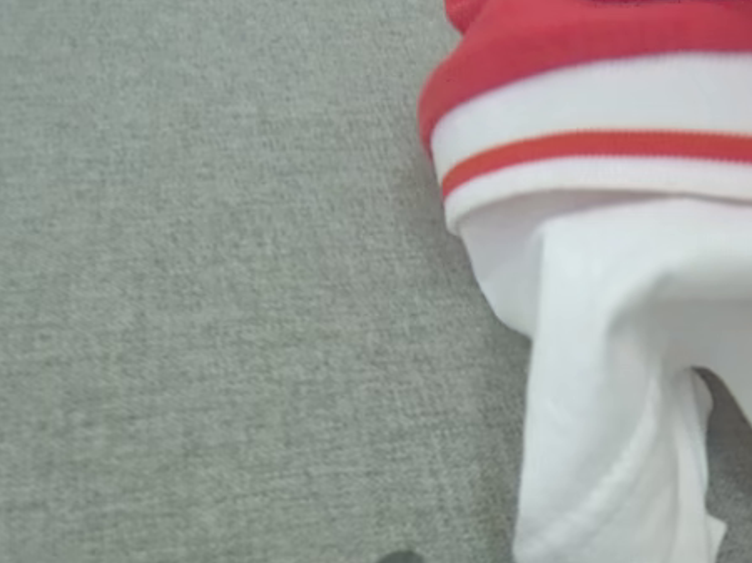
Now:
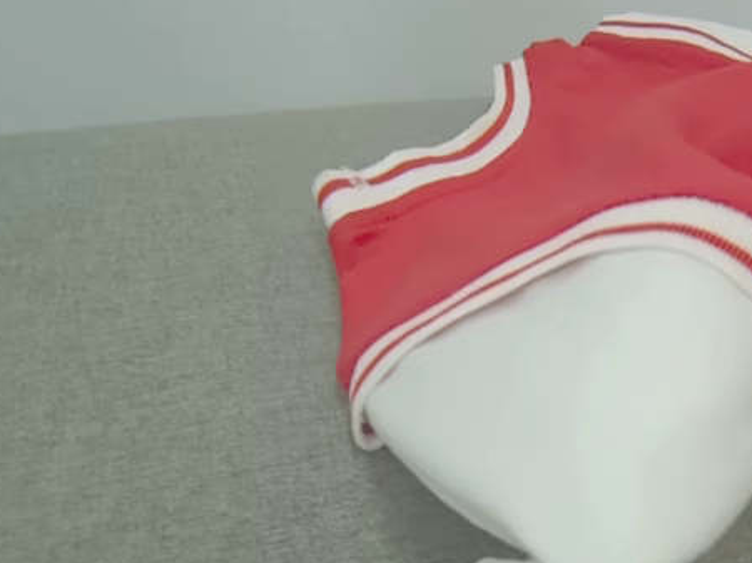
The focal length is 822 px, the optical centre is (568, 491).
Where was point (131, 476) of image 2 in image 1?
out of view
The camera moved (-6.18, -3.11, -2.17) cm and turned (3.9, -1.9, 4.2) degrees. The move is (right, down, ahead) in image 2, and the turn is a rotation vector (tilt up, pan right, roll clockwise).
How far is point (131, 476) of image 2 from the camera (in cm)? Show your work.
Same point in image 1: out of view, so can't triangulate
Depth by eye ≈ 17.1 cm
